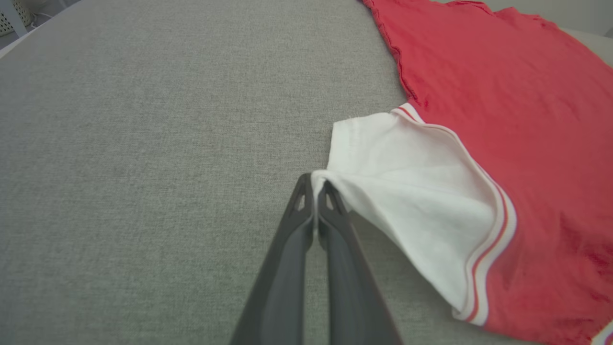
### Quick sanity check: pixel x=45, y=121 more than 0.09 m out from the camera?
Yep

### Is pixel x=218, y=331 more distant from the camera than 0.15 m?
Nope

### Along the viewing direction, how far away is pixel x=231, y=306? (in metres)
0.119 m

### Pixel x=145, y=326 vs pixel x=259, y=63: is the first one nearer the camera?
Yep

